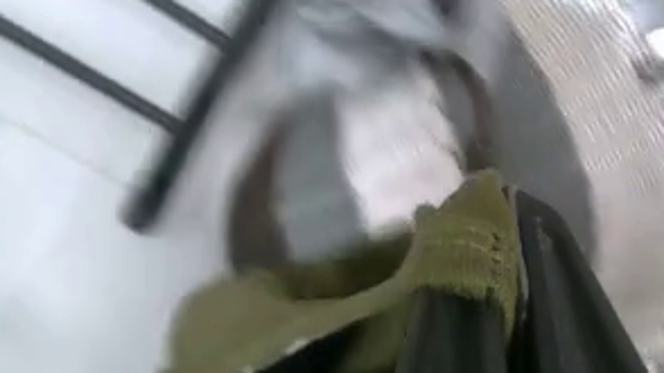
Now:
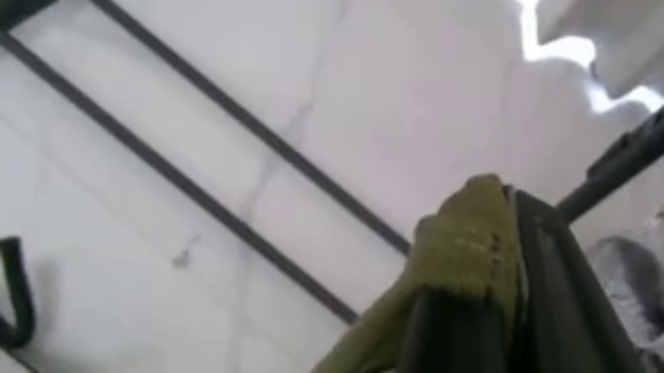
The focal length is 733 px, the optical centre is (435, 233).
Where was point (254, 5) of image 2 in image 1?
out of view
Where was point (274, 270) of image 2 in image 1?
[12, 45]
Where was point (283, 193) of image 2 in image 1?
out of view
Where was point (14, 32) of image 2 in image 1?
out of view
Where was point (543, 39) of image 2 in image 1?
out of view
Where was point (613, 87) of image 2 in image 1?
out of view
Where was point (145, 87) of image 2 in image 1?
out of view
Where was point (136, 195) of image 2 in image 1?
out of view
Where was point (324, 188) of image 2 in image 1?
out of view
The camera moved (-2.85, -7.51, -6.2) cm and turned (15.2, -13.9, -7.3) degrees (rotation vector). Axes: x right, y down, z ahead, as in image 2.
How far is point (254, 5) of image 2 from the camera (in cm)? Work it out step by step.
Same point in image 1: out of view, so can't triangulate
Estimated depth ~ 118.4 cm
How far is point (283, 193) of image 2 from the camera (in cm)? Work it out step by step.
Same point in image 1: out of view, so can't triangulate
Estimated depth ~ 106.9 cm
